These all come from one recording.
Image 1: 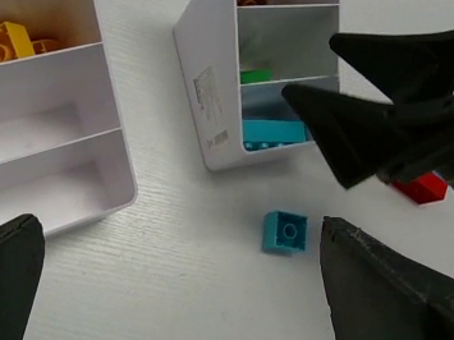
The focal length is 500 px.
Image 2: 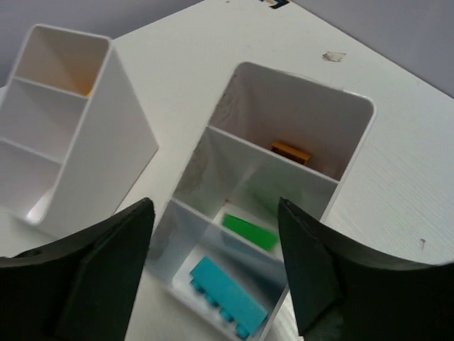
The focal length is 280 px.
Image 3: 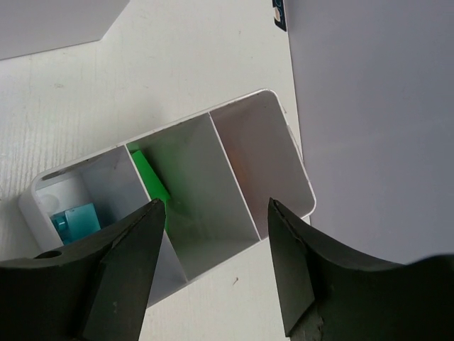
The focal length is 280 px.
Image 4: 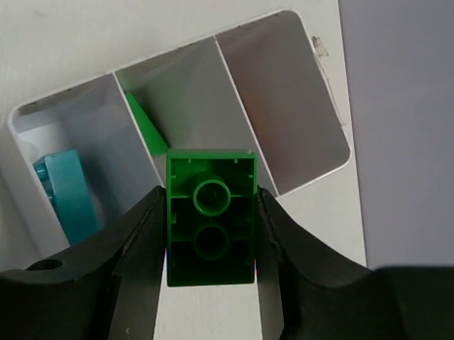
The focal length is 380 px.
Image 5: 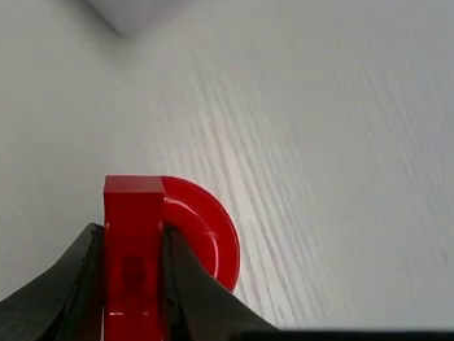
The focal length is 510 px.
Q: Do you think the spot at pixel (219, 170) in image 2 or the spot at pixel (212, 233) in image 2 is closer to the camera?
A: the spot at pixel (212, 233) in image 2
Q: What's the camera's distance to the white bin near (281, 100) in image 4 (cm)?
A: Its depth is about 23.7 cm.
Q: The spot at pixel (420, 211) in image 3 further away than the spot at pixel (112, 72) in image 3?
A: yes
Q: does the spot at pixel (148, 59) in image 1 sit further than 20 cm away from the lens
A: yes
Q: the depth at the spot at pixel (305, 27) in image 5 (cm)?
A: It's roughly 28.2 cm from the lens.
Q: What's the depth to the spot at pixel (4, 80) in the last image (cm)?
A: The depth is 26.2 cm.
